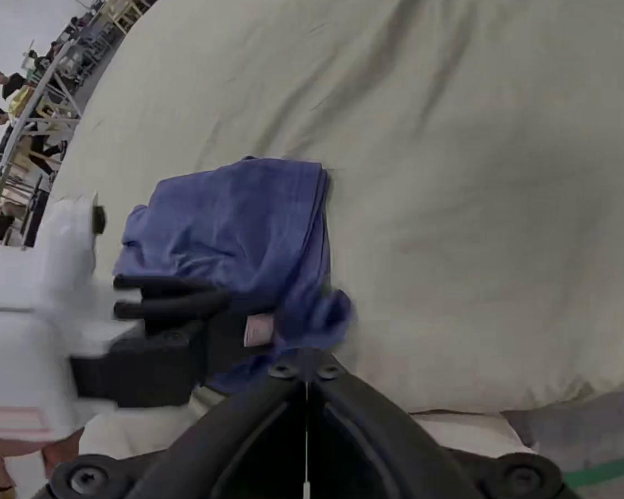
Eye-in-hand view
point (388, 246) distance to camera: 20.1 centimetres
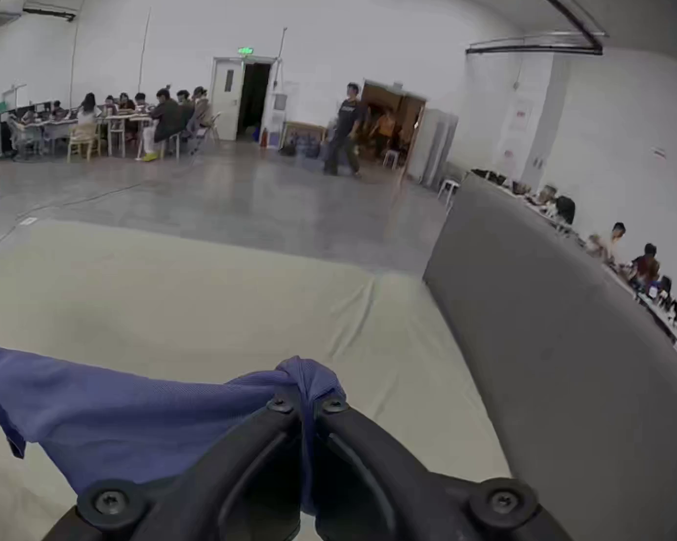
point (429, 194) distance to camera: 555.3 centimetres
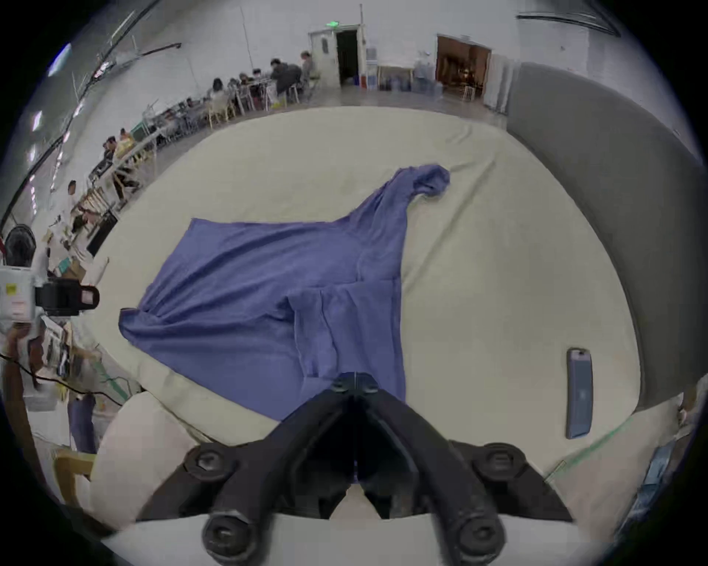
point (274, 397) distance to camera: 21.8 centimetres
